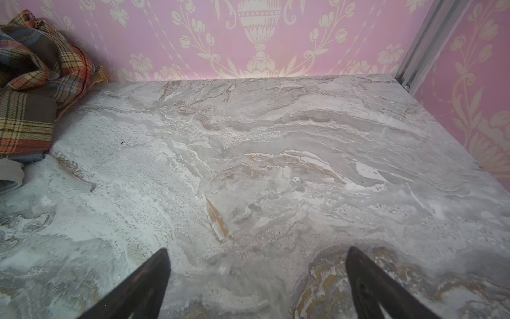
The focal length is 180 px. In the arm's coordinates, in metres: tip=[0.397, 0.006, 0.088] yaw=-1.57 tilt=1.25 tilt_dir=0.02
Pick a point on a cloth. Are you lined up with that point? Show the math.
Cloth: pixel (46, 70)
Going straight down, the gripper lands at: (258, 290)
Offset right in the picture ~ -0.331 m
Offset up in the picture ~ 0.262 m
Picture right, in the arm's axes = (cos(yaw), sin(yaw)) = (cos(-1.57), sin(-1.57)) = (0.001, -1.000)
Picture up, in the arm's axes = (-sin(yaw), cos(yaw)) = (1.000, 0.001)
Move = offset right * picture right + offset up * picture up = -0.331 * (0.001, -1.000) + 0.262 * (1.000, 0.001) = (0.262, 0.331) m
Target = tip + move = (0.397, 0.006) + (0.262, 0.331) = (0.659, 0.337) m
Length of the move = sqrt(0.262**2 + 0.331**2) = 0.422 m
Lined up (within 0.02 m)? 0.422 >= 0.02, so no
